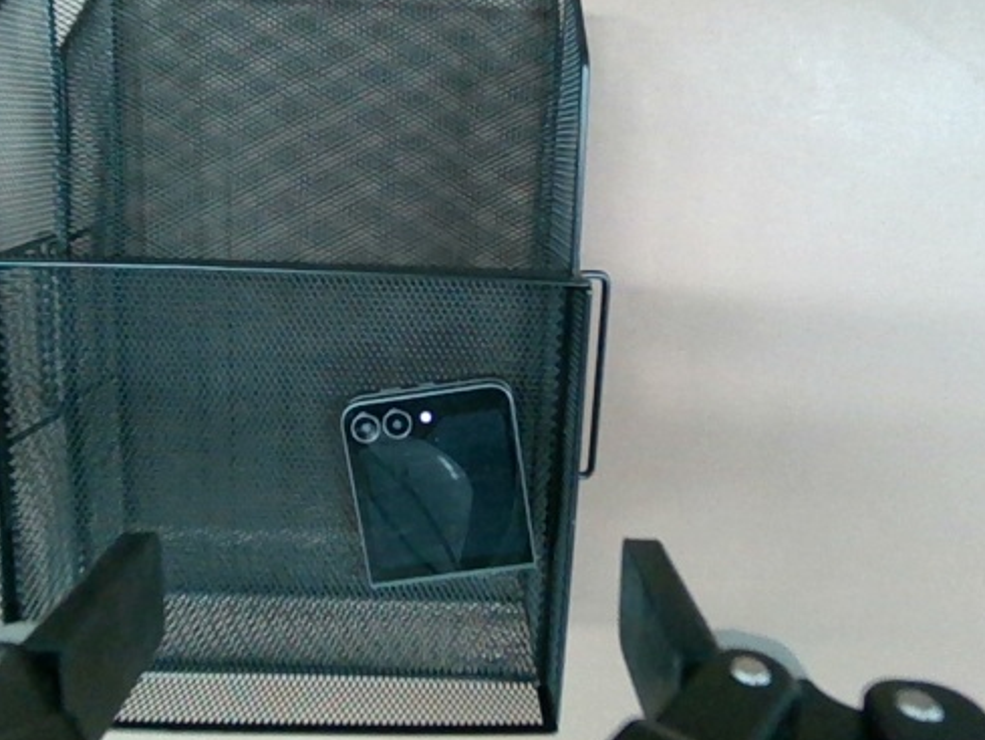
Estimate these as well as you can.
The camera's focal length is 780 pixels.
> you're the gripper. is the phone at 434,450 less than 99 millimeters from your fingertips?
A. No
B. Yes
A.
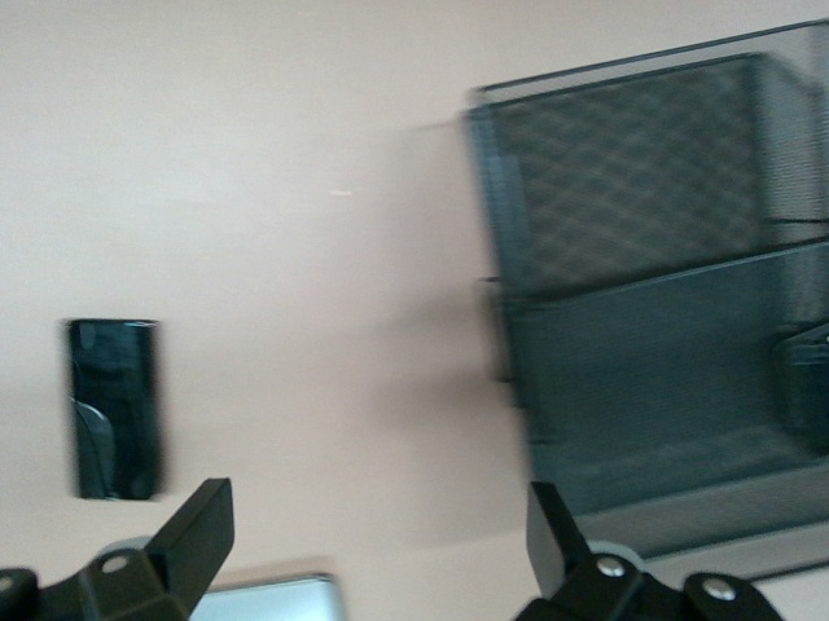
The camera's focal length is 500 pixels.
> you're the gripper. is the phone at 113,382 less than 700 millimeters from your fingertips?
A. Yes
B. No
A.
